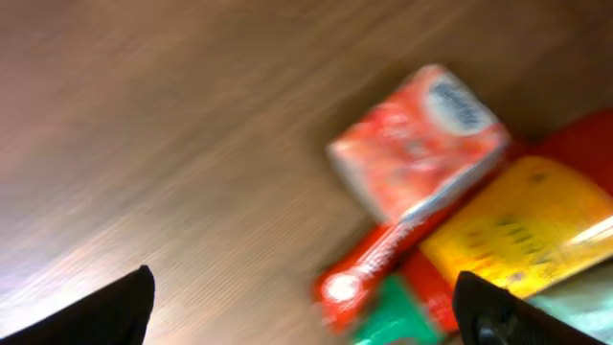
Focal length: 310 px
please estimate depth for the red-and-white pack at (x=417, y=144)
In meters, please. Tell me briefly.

Depth: 0.162 m.

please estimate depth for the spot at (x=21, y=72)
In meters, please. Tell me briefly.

Depth: 0.175 m.

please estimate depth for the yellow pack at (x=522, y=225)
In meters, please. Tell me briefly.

Depth: 0.143 m.

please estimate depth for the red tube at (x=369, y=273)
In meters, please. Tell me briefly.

Depth: 0.168 m.

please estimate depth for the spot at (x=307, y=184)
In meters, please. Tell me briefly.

Depth: 0.185 m.

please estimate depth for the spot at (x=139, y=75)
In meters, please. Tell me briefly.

Depth: 0.179 m.

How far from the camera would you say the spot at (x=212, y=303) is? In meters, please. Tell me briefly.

About 0.183 m from the camera.

